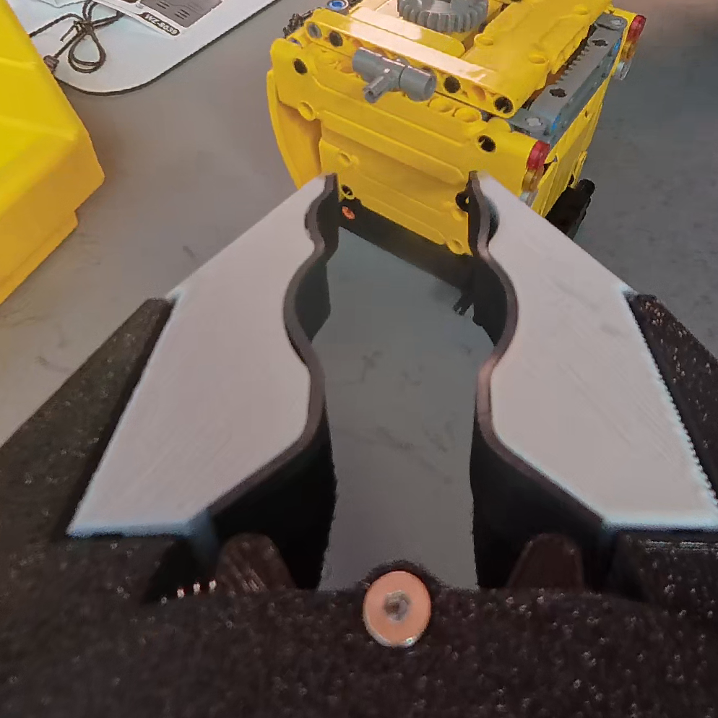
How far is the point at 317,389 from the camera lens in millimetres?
82

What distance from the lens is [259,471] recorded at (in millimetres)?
73

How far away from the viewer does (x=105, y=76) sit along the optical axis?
0.32 metres

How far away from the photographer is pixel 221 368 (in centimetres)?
8.5

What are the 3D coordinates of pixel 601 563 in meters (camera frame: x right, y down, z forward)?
(0.027, 0.022, 0.069)

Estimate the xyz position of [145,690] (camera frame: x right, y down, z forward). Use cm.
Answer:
(-1.7, 2.5, 5.5)

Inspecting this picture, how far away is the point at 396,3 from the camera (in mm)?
166

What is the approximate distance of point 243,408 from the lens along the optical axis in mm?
80

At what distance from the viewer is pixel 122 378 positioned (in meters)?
0.09

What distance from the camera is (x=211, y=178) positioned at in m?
0.28

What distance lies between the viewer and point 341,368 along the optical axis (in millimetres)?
224

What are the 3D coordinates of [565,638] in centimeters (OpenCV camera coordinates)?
(1.8, 2.3, 5.5)
